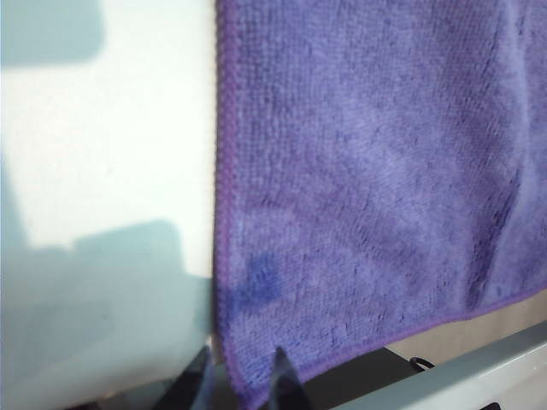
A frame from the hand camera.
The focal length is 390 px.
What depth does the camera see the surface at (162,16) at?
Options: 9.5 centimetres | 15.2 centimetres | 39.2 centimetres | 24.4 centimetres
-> 9.5 centimetres
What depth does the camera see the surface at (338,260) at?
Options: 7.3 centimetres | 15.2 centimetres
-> 15.2 centimetres
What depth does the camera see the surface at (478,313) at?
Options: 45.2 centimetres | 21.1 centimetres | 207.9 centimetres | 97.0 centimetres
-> 21.1 centimetres
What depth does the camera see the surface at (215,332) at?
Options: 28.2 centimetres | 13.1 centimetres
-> 13.1 centimetres
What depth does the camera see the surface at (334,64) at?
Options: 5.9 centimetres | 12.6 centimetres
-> 12.6 centimetres
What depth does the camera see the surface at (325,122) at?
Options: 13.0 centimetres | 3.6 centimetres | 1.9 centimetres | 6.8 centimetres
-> 13.0 centimetres
